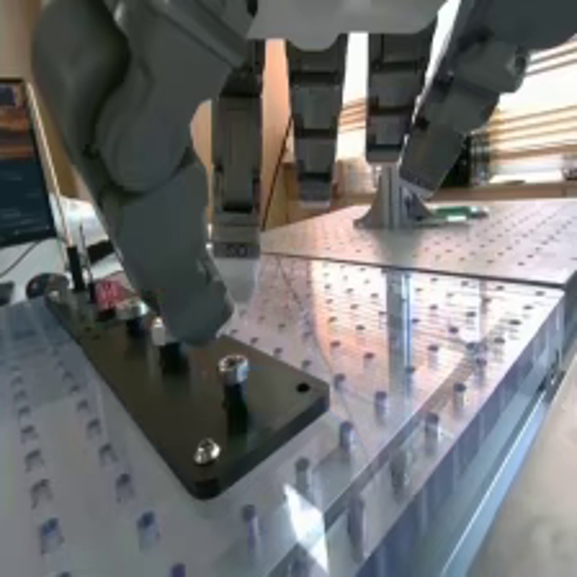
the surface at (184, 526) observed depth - 11.3 cm
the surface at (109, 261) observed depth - 102.0 cm
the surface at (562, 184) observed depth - 201.0 cm
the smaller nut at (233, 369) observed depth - 15.1 cm
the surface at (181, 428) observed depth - 14.6 cm
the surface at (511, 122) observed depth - 224.7 cm
